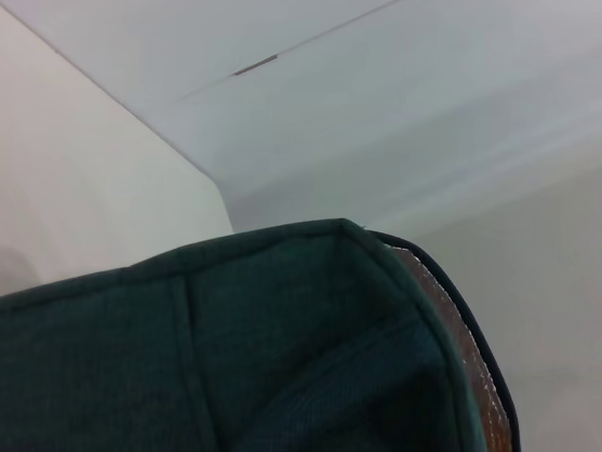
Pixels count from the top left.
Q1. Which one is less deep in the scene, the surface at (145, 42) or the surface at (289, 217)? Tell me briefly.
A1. the surface at (145, 42)

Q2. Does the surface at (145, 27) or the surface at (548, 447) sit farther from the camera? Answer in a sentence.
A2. The surface at (548, 447) is more distant.

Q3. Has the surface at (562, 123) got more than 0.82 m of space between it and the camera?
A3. yes

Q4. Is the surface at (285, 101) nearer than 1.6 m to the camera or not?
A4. yes

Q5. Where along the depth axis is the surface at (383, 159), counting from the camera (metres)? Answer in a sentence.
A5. I'd say 0.928 m.

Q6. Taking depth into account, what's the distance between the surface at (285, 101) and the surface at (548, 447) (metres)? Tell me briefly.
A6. Just about 1.031 m.

